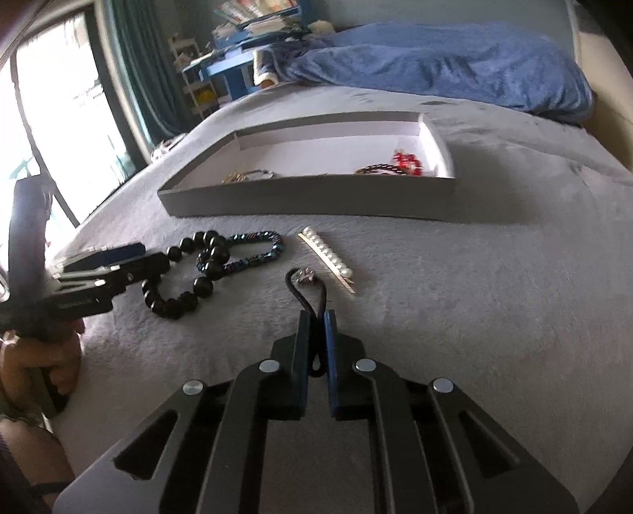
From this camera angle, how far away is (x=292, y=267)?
163 millimetres

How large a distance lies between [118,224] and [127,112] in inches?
75.16

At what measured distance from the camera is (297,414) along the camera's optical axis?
0.065m

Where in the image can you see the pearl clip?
[328,255]

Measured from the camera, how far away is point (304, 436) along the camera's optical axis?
0.286ft

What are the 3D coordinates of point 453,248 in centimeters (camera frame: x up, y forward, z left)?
(0.6, 15.0, -9.4)

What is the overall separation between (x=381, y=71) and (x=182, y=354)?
38.49 inches

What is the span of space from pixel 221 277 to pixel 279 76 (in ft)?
3.359

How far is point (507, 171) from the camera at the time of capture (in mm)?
212

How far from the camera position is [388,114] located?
27.9 cm

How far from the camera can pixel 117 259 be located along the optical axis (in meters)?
0.193

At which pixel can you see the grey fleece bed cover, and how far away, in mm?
[477, 285], 125 mm

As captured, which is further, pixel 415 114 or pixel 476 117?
pixel 476 117

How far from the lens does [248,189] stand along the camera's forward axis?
0.637ft

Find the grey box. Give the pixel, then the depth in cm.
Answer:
(310, 195), 18.5 cm

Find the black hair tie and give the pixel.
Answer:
(308, 293)

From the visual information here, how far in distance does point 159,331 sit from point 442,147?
0.904 feet

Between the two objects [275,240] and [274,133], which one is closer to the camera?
[275,240]

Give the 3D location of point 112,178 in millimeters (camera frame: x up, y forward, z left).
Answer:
(660, 1449, 1705)

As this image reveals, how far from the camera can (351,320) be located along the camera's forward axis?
0.420ft

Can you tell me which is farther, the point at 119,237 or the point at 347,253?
the point at 119,237
